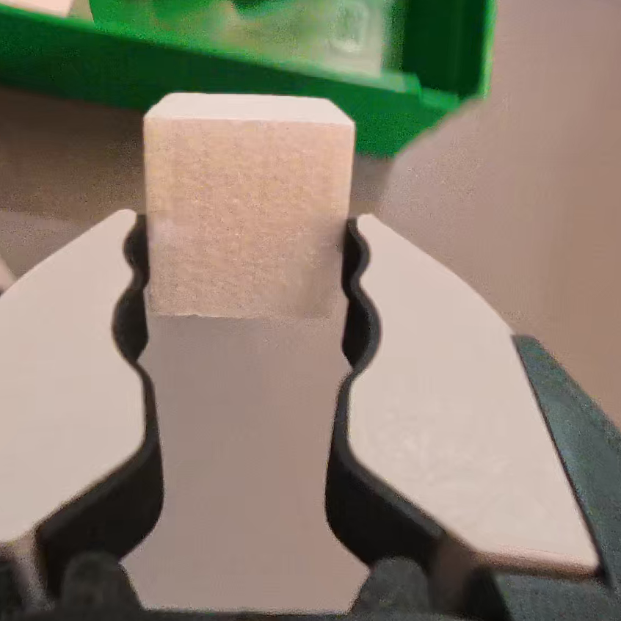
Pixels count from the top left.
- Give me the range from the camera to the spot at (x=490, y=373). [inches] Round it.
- Approximately 4 in.
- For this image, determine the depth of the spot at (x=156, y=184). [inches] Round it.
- Approximately 5 in.
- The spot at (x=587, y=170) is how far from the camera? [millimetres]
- Approximately 417 mm.
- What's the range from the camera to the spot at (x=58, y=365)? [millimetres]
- Approximately 84 mm.
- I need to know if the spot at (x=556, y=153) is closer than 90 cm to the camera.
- Yep.
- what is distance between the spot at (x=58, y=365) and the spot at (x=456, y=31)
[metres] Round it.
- Approximately 0.32 m.
